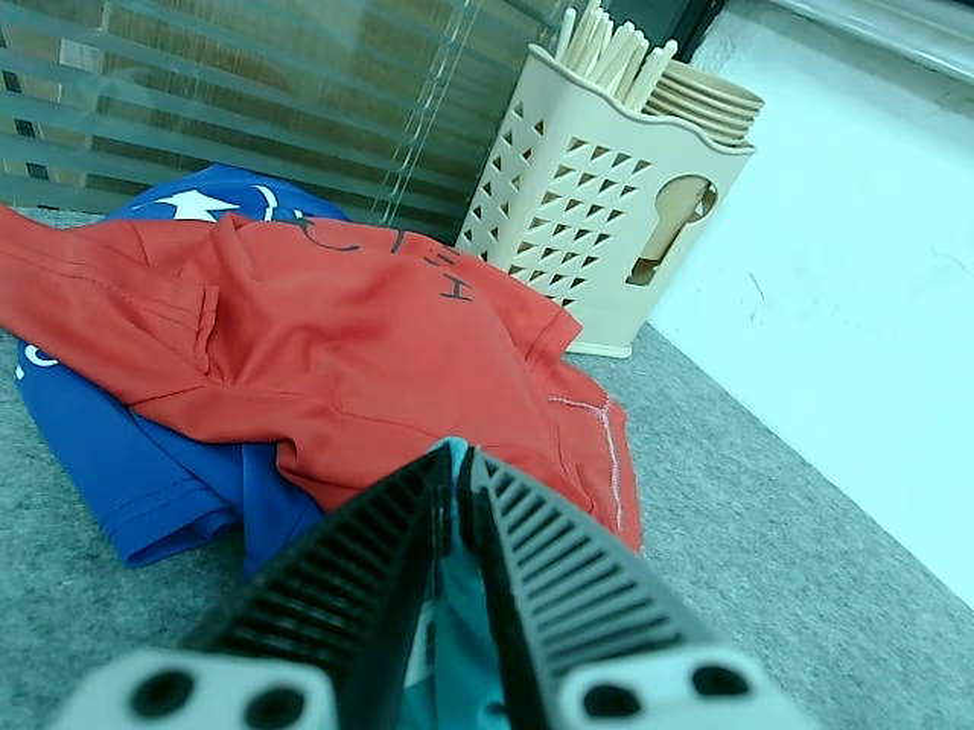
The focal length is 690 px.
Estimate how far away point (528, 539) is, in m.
0.102
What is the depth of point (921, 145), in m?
0.460
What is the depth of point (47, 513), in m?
0.208
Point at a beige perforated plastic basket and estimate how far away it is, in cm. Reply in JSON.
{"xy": [594, 196], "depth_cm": 40.7}
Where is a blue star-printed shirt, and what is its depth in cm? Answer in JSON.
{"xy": [136, 478], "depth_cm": 21.3}
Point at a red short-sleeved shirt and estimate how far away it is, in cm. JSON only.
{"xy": [335, 350], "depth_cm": 27.2}
